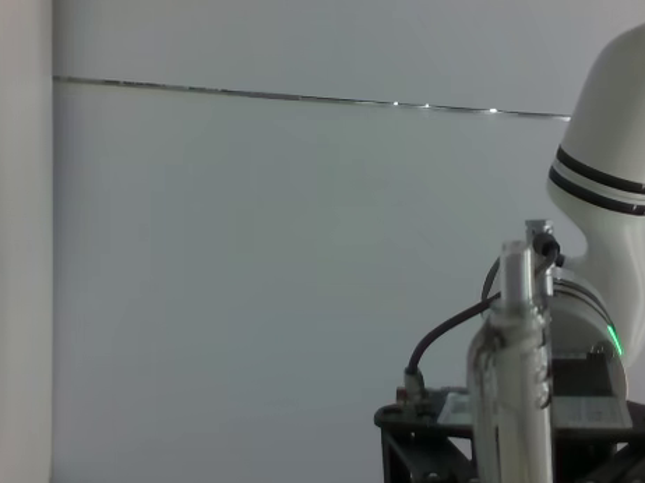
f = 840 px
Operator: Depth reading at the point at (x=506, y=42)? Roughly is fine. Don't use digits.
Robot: Seventy-four centimetres.
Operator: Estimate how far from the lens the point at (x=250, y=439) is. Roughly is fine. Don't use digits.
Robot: Eighty-four centimetres.
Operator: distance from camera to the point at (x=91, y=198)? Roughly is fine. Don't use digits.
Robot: Seventy-six centimetres.
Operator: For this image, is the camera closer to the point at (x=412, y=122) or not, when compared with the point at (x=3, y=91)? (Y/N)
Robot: N.
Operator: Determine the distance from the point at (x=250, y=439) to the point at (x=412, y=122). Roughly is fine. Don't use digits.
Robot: Thirty-five centimetres.
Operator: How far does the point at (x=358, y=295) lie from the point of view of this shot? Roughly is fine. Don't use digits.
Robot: Eighty centimetres.
